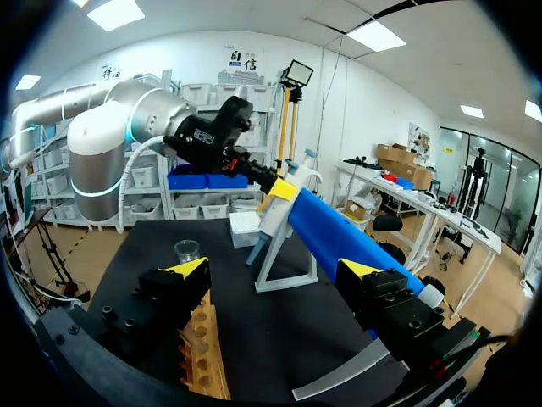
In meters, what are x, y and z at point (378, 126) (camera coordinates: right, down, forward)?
(1.936, -1.328, 2.719)

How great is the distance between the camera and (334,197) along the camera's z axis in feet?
9.00

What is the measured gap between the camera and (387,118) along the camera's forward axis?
8.868ft

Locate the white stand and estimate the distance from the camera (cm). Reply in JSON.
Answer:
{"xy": [284, 259], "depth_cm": 52.8}

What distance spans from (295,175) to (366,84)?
10.727 feet

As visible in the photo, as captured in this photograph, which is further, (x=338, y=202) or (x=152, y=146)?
(x=338, y=202)

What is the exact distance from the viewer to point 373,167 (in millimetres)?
2025

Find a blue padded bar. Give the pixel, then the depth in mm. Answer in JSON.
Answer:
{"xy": [356, 246], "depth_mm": 174}

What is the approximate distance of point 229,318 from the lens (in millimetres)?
316

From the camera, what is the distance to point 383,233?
6.977 ft

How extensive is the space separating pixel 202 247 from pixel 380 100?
3.58 m

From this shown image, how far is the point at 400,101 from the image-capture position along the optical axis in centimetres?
264.8

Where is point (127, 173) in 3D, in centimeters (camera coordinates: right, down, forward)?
(-19.0, -3.2, 17.1)

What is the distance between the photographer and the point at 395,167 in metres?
2.56

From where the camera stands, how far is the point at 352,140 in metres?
2.67

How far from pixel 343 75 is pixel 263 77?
4.362 ft

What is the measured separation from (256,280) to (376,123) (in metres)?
3.34

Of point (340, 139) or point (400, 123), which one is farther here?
point (400, 123)

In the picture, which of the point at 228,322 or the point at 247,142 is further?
the point at 247,142

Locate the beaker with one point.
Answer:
(187,250)
